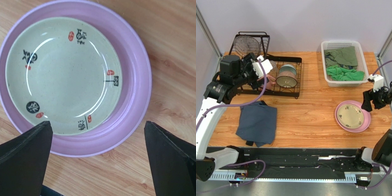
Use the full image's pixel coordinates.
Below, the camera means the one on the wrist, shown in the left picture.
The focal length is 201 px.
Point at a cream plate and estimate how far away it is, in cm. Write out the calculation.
Location: (63, 76)
Edge pixels: (9, 52), (118, 99)
Size in the image = √((118 - 9)² + (99 - 52)²) = 119 px
Actual size ≈ 15.4 cm
Distance = focal length · actual size / size in the image = 201 · 15.4 / 119 = 26.0 cm
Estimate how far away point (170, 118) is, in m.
0.276
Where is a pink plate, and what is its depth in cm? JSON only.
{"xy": [133, 85], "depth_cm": 26.2}
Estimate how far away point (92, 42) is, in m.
0.256
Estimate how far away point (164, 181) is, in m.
0.105
